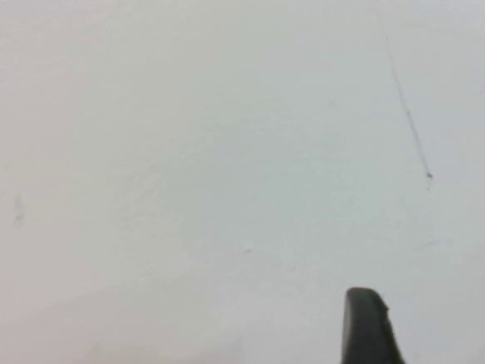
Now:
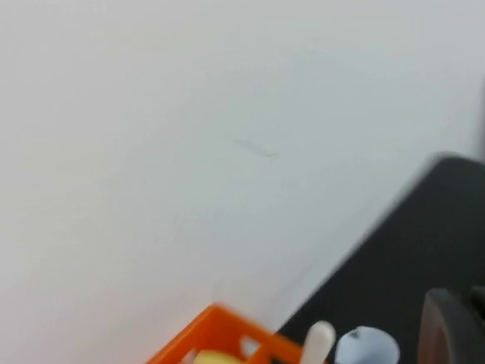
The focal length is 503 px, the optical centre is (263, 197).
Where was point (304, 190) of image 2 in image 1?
[429, 285]
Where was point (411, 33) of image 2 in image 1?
out of view
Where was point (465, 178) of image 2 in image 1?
out of view
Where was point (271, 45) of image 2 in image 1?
out of view
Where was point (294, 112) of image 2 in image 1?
[460, 132]
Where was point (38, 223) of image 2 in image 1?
out of view
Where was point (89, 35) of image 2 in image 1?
out of view
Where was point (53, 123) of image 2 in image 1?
out of view
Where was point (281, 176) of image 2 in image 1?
[415, 238]
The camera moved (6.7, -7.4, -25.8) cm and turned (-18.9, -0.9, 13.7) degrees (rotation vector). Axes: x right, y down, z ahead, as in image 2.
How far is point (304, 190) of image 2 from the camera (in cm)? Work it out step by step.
In image 1: (429, 285)
Lens distortion: small
Without the rotation = (429, 285) rotated by (18.9, 0.9, -13.7) degrees = (436, 75)
Parallax in x = 436 - 304 = 132 px
Pixels from centre = 436 - 263 = 173 px
Depth = (focal length * move right - pixels from centre * move ahead) / parallax = (503 * 6.7 - 173 * (-25.8)) / 132 = (3370.1 - (-4463.4)) / 132 = 7833.5 / 132 = 59.3 cm
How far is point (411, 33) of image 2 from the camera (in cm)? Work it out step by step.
In image 1: out of view, so can't triangulate
Depth by eye ≈ 69.7 cm
